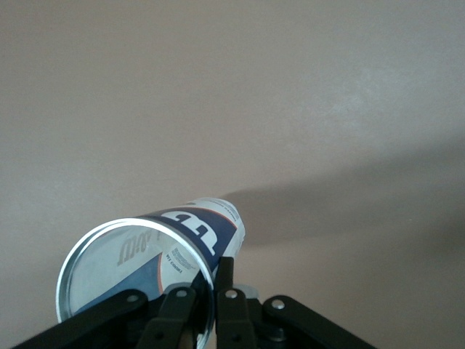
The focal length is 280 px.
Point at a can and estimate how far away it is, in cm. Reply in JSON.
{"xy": [150, 252], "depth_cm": 19.0}
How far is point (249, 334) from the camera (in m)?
0.088
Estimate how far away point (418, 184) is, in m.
0.359
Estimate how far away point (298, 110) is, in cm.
36.2
